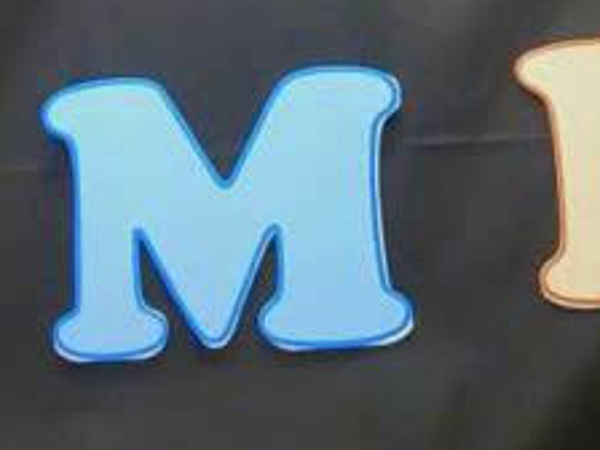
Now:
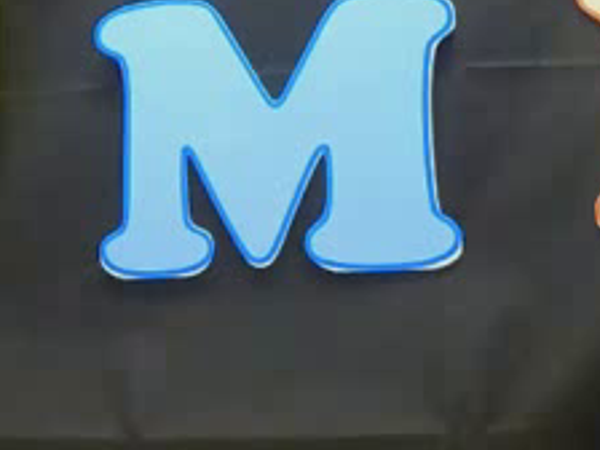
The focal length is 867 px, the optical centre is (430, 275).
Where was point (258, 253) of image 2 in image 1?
[212, 333]
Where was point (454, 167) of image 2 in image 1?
[401, 243]
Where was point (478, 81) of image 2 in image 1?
[422, 158]
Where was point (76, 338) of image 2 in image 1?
[32, 421]
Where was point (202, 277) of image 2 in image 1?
[157, 358]
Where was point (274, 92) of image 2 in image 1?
[223, 173]
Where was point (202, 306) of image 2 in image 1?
[158, 386]
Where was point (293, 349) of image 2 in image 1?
[250, 426]
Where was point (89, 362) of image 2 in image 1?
[47, 445]
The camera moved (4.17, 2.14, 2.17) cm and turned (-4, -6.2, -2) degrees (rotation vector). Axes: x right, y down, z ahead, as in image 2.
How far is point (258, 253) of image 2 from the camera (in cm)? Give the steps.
Same point in image 1: (212, 333)
Lens distortion: too large to triangulate
Estimated depth: about 80.3 cm
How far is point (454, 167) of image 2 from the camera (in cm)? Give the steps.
Same point in image 1: (401, 243)
Lens distortion: too large to triangulate
Estimated depth: about 80.4 cm
